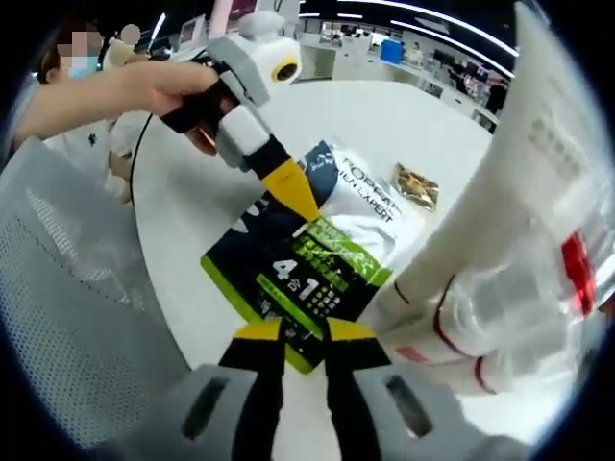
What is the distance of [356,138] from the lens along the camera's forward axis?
270mm

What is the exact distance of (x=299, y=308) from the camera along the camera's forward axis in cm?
12.5

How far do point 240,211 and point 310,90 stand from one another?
0.401m

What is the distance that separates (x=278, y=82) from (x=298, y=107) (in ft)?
0.682

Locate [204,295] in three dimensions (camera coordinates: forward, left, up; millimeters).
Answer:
(129, 75, -48)

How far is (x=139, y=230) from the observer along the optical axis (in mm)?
155

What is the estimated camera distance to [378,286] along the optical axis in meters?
0.136

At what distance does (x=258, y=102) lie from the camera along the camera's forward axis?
0.161 meters

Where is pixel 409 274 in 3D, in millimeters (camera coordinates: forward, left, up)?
(96, -55, -24)

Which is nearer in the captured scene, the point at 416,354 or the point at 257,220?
the point at 416,354

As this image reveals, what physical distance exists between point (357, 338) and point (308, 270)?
0.066 metres

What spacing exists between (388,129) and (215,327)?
14.78 inches

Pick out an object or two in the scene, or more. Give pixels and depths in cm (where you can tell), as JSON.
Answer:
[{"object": "white tube", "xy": [509, 192]}, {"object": "white table", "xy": [375, 120], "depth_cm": 32.6}, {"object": "sachet", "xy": [307, 254], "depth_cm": 14.5}]

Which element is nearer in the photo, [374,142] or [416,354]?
[416,354]

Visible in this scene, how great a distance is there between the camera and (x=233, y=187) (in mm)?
193

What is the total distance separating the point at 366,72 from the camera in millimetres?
1897

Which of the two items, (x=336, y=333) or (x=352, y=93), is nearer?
(x=336, y=333)

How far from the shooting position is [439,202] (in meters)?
0.206
